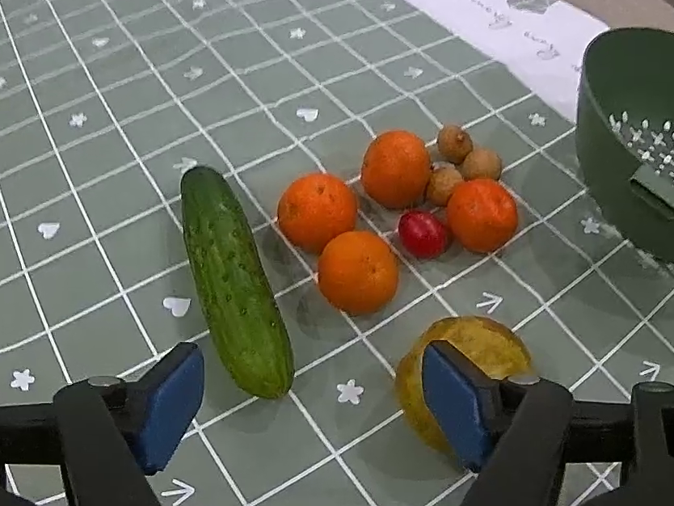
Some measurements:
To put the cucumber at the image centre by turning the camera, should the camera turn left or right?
Left.

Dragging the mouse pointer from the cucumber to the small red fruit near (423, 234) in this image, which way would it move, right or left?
Right.

